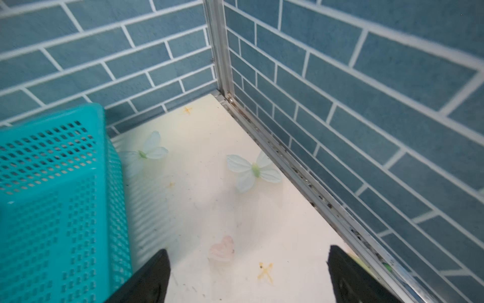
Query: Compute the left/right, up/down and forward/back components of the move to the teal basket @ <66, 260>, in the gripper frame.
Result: 10.7 inches to the left, then 6.2 inches down, then 4.0 inches forward.
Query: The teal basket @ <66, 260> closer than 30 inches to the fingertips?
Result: Yes.
